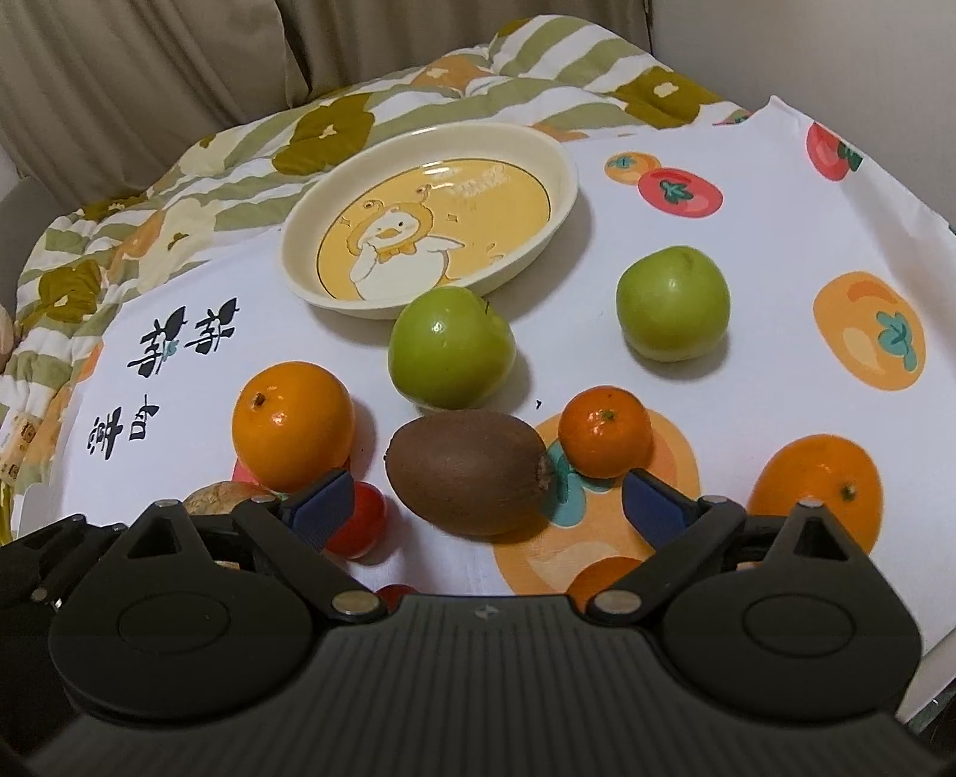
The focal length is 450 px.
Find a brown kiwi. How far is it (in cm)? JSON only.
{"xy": [469, 470], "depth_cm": 15.6}
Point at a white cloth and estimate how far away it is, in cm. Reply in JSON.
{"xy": [597, 311], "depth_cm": 22.6}
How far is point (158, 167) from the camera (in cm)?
109.4
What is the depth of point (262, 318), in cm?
28.0
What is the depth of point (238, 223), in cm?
71.4
